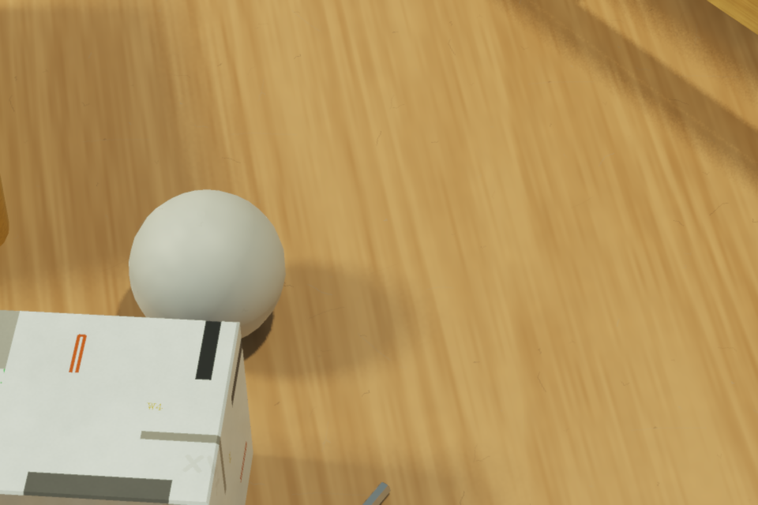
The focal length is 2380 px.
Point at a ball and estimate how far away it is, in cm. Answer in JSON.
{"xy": [208, 261], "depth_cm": 78.5}
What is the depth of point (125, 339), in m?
0.737
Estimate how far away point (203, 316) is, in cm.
79.0
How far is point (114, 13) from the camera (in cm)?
94.1
